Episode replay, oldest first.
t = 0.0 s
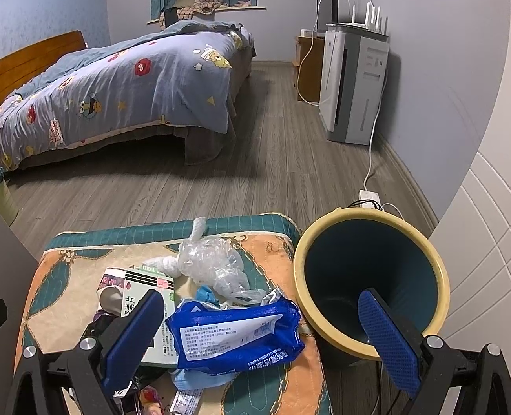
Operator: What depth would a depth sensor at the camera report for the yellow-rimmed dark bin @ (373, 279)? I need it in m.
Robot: The z-distance from the camera to the yellow-rimmed dark bin @ (373, 279) is 0.456 meters.
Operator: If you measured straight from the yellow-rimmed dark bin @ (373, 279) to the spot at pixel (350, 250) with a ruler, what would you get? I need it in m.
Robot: Between the yellow-rimmed dark bin @ (373, 279) and the spot at pixel (350, 250), the distance is 0.101 meters.
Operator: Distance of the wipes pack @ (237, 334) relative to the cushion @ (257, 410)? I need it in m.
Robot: The actual distance between the cushion @ (257, 410) and the wipes pack @ (237, 334) is close to 0.098 meters.
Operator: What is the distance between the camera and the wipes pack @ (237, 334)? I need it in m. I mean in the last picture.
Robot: Looking through the camera, the wipes pack @ (237, 334) is about 0.224 meters away.
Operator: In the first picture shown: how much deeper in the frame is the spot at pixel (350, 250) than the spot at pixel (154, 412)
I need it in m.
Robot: The spot at pixel (350, 250) is more remote from the camera than the spot at pixel (154, 412) by 0.258 meters.
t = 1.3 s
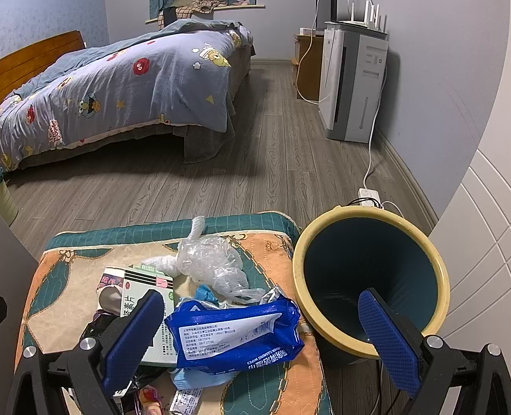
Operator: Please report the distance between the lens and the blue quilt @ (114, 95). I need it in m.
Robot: The range from the camera to the blue quilt @ (114, 95) is 0.814 meters.
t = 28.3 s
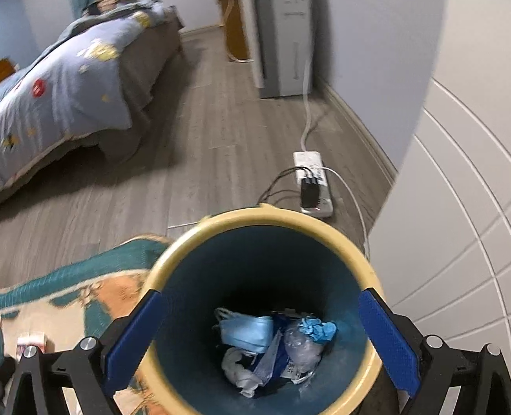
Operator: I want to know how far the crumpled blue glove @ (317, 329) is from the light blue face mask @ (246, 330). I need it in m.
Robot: Straight-line distance, the crumpled blue glove @ (317, 329) to the light blue face mask @ (246, 330): 0.104 meters.
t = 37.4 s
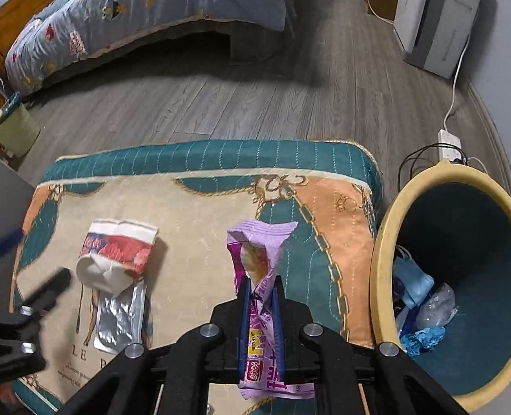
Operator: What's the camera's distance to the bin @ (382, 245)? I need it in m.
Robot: In camera coordinates, the bin @ (382, 245) has a depth of 0.173 meters.
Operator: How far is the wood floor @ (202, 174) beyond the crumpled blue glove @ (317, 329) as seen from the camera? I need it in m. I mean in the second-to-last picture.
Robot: Along the depth axis, the wood floor @ (202, 174) lies beyond the crumpled blue glove @ (317, 329) by 0.424 meters.
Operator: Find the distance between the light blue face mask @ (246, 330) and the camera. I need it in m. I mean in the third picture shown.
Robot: The light blue face mask @ (246, 330) is at a depth of 0.313 meters.
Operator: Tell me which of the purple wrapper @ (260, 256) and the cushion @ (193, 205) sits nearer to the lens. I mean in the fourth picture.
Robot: Measured from the camera, the closer of the purple wrapper @ (260, 256) and the cushion @ (193, 205) is the purple wrapper.
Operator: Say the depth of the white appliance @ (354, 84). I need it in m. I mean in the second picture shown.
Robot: The white appliance @ (354, 84) lies at roughly 0.948 meters from the camera.
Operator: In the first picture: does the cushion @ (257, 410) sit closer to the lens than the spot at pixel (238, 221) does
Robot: Yep
